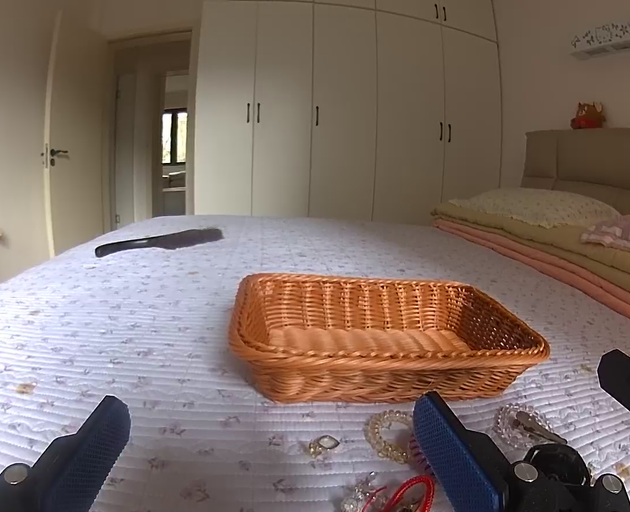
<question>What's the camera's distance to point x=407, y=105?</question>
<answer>approximately 2.14 m</answer>
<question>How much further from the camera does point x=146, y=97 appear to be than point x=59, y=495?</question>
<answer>approximately 3.38 m</answer>
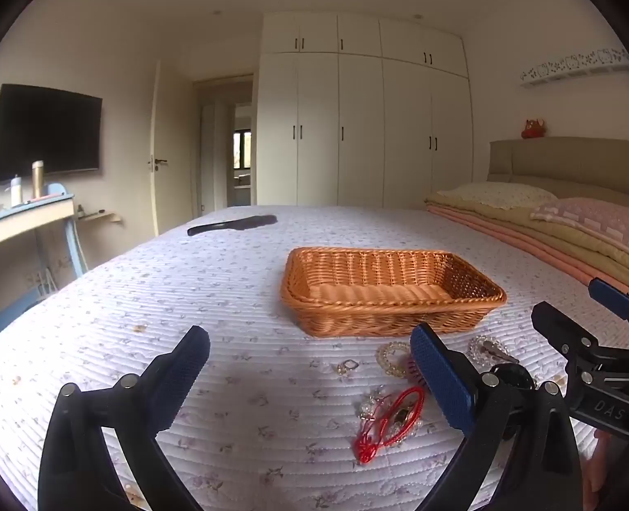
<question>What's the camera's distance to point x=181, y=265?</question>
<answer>approximately 0.49 m</answer>
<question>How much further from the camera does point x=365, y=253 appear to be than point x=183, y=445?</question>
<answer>approximately 0.28 m</answer>
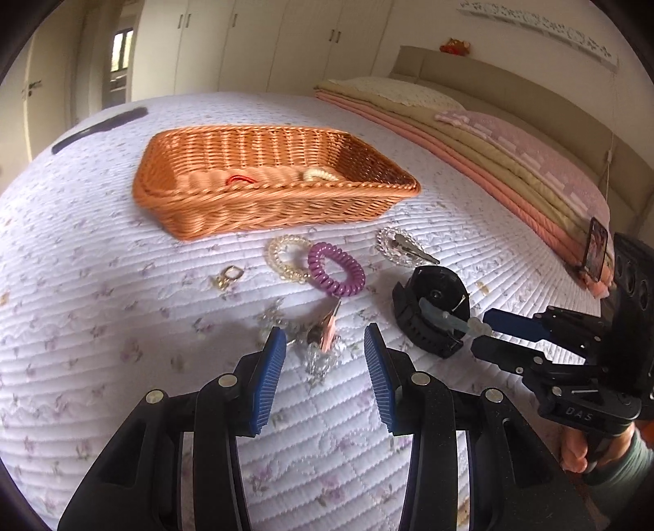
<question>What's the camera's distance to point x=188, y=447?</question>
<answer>approximately 0.09 m</answer>
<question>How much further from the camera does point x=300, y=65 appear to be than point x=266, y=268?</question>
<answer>approximately 1.38 m</answer>
